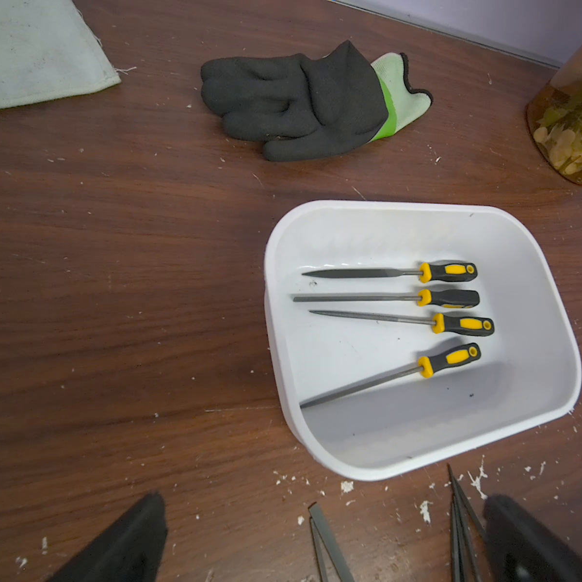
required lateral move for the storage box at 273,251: Left.
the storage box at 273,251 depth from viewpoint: 19cm.
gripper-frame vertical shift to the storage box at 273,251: 3cm up.
